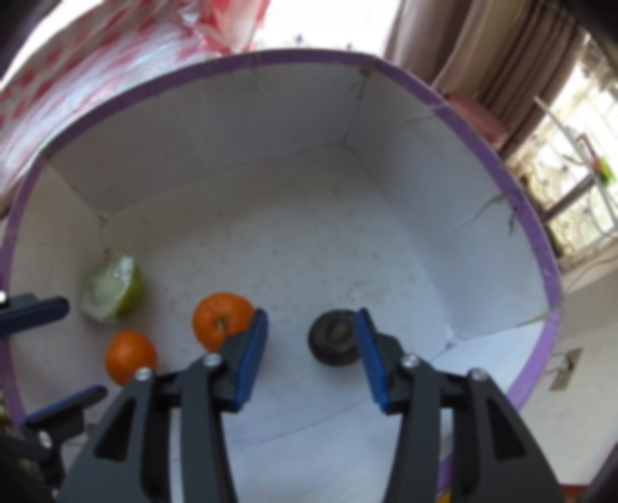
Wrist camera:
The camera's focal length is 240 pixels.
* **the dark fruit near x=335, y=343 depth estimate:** 13.5 cm
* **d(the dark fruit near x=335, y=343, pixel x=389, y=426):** 9.3 cm
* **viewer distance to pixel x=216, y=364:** 7.1 cm
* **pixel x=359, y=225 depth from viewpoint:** 20.7 cm
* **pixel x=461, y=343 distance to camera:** 16.5 cm
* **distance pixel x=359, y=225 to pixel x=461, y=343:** 13.9 cm
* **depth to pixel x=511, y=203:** 11.1 cm
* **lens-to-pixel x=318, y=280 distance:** 18.4 cm
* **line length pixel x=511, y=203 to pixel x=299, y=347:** 17.8 cm
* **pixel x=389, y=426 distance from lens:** 14.3 cm
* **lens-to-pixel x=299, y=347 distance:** 16.2 cm
